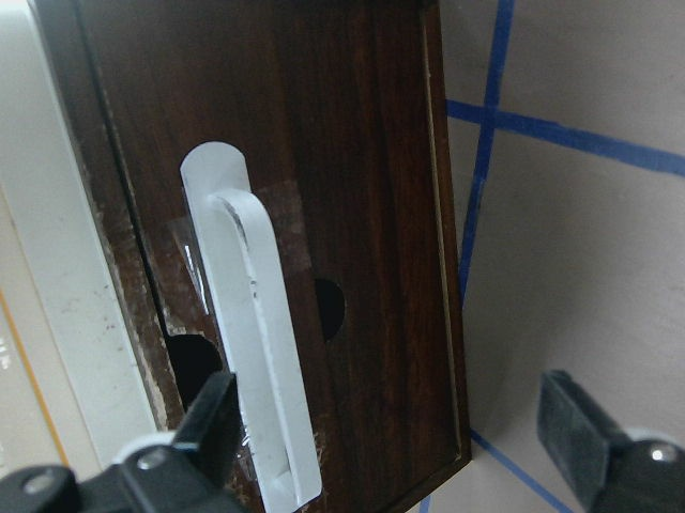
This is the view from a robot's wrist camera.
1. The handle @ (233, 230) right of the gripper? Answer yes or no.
No
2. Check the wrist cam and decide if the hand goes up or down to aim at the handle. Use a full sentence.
In this camera frame, the fingers aim at the handle once they move up.
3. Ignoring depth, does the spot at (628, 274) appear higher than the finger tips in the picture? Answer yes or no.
Yes.
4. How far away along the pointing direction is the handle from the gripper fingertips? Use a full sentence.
Measured along the approach axis, the fingertips are short of the handle by 0.069 meters.
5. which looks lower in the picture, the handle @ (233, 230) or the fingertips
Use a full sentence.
The fingertips are lower in the picture.
